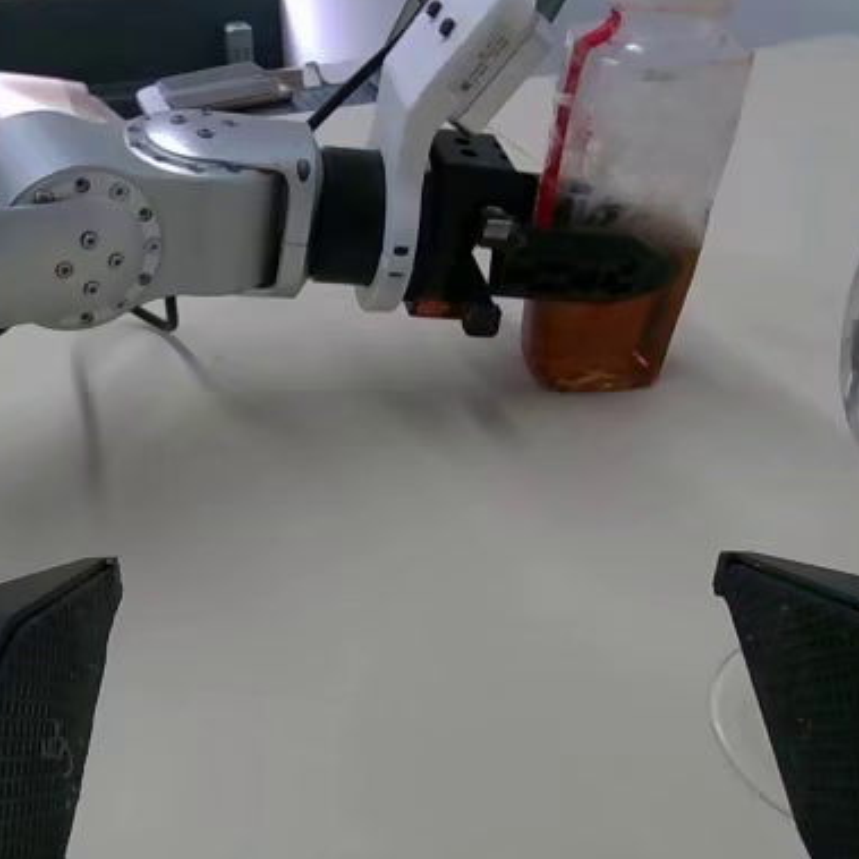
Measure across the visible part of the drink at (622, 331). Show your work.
Actual span ≈ 6.3 cm
Opposite edges: (528, 366), (681, 310)
Span in the image = √((681 − 528)² + (366 − 310)²) = 163 px
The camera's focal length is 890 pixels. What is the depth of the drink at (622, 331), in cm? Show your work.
Depth = focal length × actual span / span in the image = 890 × 6.3 / 163 = 34.4 cm
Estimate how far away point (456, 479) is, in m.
0.327
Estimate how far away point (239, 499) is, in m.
0.323
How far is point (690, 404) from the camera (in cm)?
35.8
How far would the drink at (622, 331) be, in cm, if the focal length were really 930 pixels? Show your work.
Depth = focal length × actual span / span in the image = 930 × 6.3 / 163 = 35.9 cm
